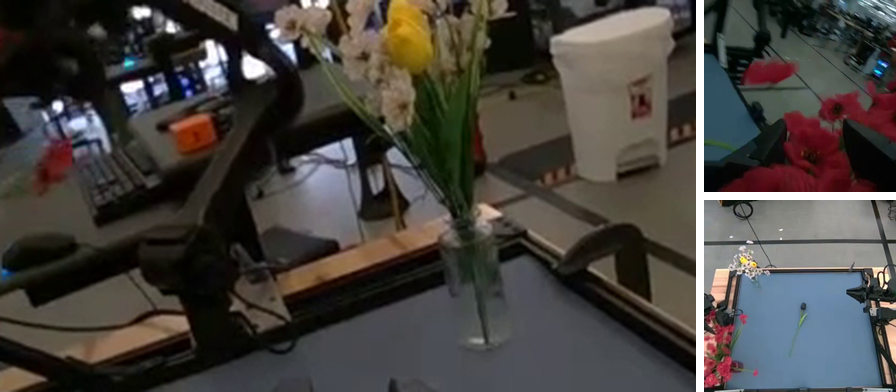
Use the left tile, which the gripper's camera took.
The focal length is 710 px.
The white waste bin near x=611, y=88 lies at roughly 2.8 m from the camera.
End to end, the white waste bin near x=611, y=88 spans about 0.7 m.
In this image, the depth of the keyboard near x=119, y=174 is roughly 1.3 m.
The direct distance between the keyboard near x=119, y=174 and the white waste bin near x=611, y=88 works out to 2.3 m.
